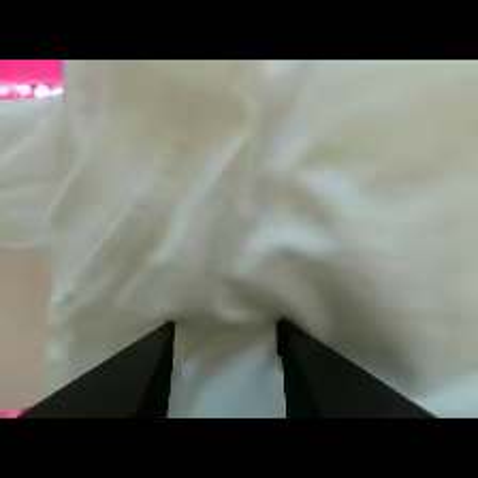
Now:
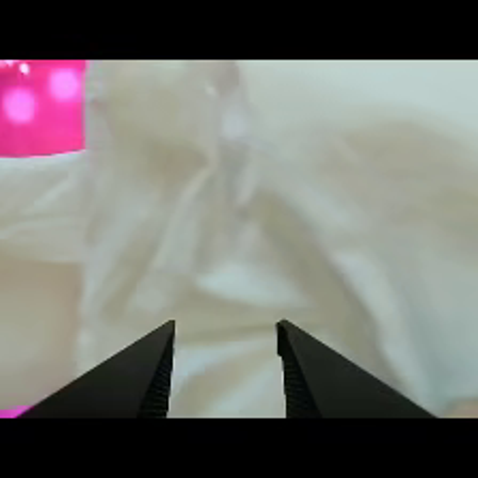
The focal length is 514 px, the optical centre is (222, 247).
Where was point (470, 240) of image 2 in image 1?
out of view
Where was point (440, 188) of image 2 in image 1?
out of view
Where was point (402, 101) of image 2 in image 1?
out of view
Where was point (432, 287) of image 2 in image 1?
out of view
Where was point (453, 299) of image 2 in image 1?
out of view
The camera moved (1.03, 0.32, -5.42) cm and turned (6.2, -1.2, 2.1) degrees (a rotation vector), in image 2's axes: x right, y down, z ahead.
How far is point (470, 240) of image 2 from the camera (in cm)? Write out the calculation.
Same point in image 1: out of view, so can't triangulate
Depth ~ 28.1 cm
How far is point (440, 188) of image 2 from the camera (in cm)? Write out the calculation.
Same point in image 1: out of view, so can't triangulate
Depth ~ 27.9 cm
